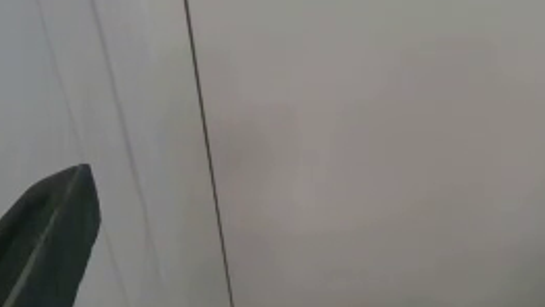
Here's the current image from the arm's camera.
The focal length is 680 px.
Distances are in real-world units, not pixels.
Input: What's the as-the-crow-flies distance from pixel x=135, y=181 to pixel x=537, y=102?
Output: 13.8 in or so.
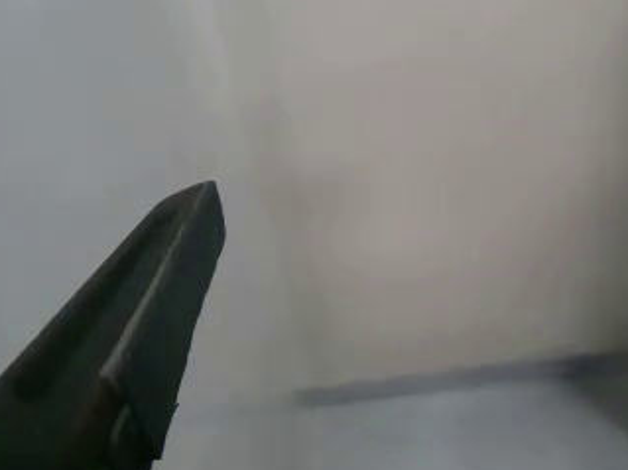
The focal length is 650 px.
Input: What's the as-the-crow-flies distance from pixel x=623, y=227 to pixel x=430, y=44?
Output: 12.0 in or so.
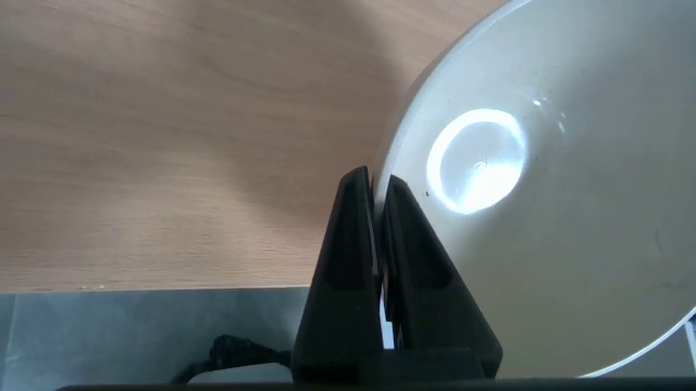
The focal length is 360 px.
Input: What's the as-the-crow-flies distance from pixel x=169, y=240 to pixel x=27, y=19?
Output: 4.2 in or so.
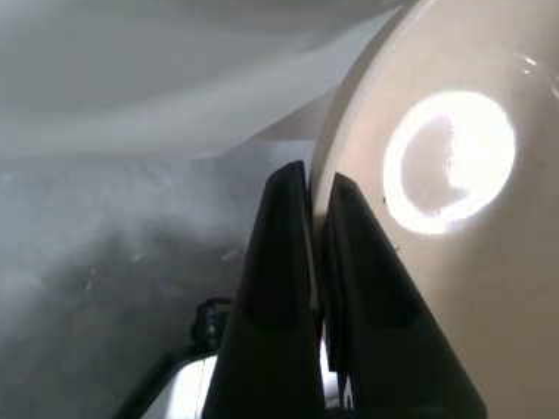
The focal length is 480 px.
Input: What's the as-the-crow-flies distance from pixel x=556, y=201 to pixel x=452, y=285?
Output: 1.9 in or so.
